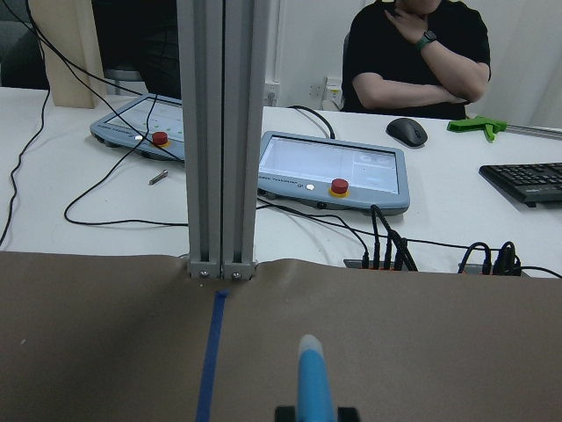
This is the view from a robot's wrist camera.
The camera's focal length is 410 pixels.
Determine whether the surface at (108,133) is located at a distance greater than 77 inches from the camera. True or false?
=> False.
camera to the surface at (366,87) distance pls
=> 50.7 inches.
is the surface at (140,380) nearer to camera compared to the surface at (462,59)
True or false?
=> True.
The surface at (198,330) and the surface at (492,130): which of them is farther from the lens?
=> The surface at (492,130).
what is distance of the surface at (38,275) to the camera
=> 16.0 inches.
